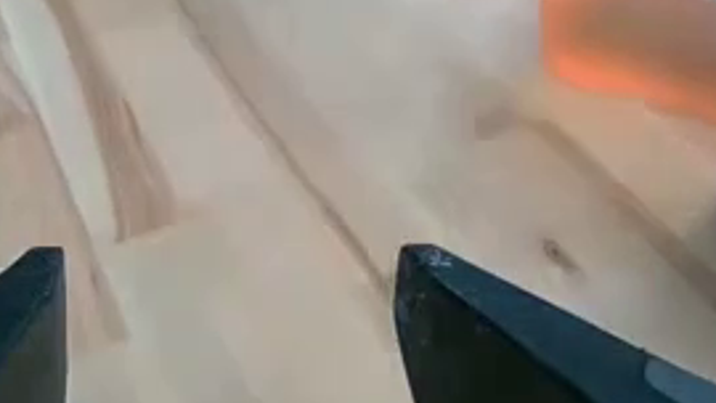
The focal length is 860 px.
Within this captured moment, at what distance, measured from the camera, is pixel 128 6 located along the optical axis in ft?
1.57

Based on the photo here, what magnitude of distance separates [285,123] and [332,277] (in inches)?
3.69

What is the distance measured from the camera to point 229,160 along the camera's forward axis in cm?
40.1

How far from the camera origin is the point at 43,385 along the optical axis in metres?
0.09

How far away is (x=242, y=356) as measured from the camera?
332mm

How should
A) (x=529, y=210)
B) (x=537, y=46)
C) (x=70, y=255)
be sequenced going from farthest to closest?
1. (x=537, y=46)
2. (x=529, y=210)
3. (x=70, y=255)

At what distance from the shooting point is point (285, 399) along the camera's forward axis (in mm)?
321

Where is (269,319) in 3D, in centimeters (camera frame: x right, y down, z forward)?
(-3.6, 4.6, 34.4)

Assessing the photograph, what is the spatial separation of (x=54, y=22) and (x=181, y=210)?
16.8 centimetres

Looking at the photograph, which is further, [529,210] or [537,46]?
[537,46]

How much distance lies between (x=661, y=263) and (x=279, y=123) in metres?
0.17

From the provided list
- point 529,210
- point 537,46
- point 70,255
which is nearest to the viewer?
point 70,255

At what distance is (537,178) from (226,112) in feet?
0.48

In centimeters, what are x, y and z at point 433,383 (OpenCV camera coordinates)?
(0.8, 2.0, 10.1)

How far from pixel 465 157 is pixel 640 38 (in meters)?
0.09

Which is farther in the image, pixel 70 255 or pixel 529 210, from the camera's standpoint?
pixel 529 210

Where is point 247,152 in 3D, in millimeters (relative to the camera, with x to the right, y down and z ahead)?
(-53, -23, 406)

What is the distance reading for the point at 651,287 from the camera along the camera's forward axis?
0.36 metres

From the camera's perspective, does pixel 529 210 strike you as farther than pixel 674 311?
Yes

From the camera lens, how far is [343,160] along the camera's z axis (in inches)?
15.91

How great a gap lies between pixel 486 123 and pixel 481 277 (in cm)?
32.9

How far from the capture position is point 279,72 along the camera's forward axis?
1.460ft

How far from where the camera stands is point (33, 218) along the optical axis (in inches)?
14.62
